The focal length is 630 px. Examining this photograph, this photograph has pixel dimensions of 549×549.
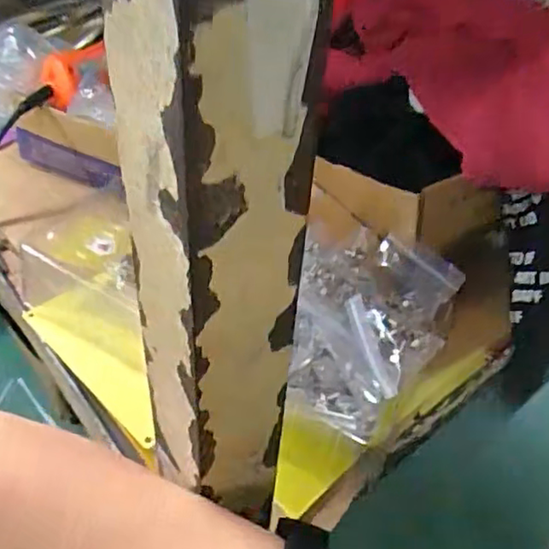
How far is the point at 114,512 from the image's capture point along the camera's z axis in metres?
0.227

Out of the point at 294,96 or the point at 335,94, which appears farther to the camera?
the point at 335,94

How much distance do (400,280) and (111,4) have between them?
341 millimetres

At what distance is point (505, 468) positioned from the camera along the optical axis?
861 mm

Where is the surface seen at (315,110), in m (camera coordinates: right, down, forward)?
(0.034, -0.138, 0.517)

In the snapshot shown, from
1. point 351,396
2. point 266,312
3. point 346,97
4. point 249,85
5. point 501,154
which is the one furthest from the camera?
point 346,97

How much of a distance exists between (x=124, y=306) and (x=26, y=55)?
0.252 meters

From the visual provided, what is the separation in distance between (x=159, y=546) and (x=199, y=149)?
0.494 feet

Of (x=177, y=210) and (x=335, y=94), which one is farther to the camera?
(x=335, y=94)

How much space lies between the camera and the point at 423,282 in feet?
1.451

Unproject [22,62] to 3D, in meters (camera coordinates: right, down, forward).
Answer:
(-0.221, -0.186, 0.536)

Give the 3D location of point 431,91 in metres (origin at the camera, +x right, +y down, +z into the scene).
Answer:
(0.113, -0.132, 0.446)

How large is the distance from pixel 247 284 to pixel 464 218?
1.061 feet

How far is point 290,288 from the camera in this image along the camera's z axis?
0.646 ft

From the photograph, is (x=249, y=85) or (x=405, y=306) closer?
(x=249, y=85)

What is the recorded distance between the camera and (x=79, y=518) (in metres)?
0.223

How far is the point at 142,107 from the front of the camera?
0.473ft

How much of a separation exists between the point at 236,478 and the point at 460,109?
302 mm

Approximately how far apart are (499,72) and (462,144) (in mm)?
60

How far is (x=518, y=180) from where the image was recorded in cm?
44.1

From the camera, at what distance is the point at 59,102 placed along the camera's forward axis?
52.1 centimetres

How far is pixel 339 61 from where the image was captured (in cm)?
50.2

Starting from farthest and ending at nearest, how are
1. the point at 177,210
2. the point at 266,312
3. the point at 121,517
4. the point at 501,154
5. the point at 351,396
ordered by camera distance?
the point at 501,154 > the point at 351,396 > the point at 121,517 > the point at 266,312 > the point at 177,210
